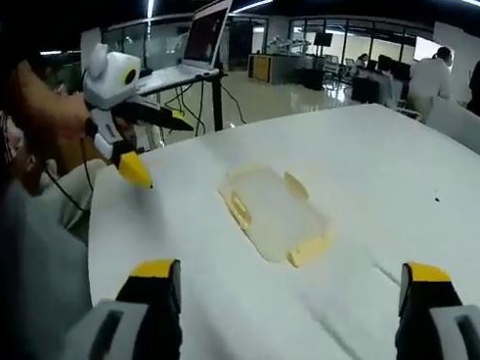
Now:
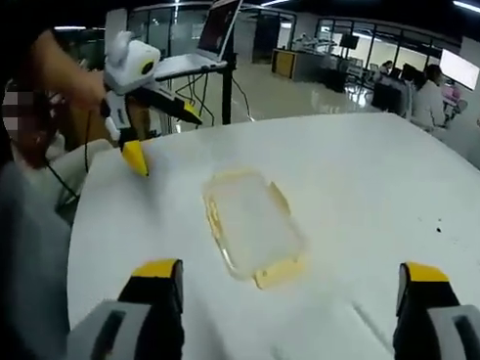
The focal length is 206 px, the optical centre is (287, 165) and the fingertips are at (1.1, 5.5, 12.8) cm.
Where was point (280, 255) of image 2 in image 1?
[309, 234]
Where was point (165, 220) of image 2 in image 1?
[184, 222]
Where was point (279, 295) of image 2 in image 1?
[313, 269]
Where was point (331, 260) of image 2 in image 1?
[353, 233]
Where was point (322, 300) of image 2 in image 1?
[351, 267]
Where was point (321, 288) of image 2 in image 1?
[349, 257]
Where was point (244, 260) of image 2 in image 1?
[276, 244]
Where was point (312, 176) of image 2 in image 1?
[319, 165]
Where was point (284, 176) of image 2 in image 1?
[295, 166]
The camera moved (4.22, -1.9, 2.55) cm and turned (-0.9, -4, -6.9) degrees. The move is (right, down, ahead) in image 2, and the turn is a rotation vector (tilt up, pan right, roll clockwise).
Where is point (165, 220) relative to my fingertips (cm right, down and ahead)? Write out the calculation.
In image 1: (184, 222)
Lens distortion: too large to triangulate
Depth by eye ≈ 24.9 cm
Right of the camera ≈ -17.4 cm
Down from the camera ≈ 7.9 cm
From the fingertips = (right, down, depth) - fingertips = (-17.4, 7.9, 24.9) - (1.1, 5.5, 12.8) = (-18.5, 2.4, 12.1) cm
If I closed now, would that point be between the fingertips? no
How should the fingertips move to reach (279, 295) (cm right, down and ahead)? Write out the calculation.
In image 1: (313, 269)
Lens distortion: too large to triangulate
Depth by eye ≈ 19.6 cm
Right of the camera ≈ -1.0 cm
Down from the camera ≈ 14.5 cm
From the fingertips = (right, down, depth) - fingertips = (-1.0, 14.5, 19.6) - (1.1, 5.5, 12.8) = (-2.1, 9.0, 6.8) cm
If I closed now, would that point be between the fingertips? no
